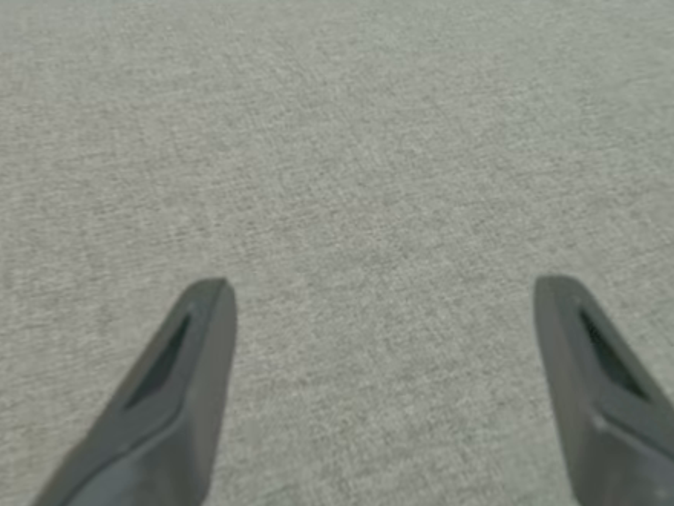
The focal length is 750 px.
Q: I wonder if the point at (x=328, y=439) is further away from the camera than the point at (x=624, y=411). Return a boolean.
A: True
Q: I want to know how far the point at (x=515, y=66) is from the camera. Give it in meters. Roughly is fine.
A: 0.25
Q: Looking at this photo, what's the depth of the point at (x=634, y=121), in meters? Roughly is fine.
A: 0.22
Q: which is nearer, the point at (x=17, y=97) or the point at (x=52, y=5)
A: point at (x=17, y=97)
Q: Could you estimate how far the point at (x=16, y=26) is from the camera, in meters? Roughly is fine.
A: 0.28
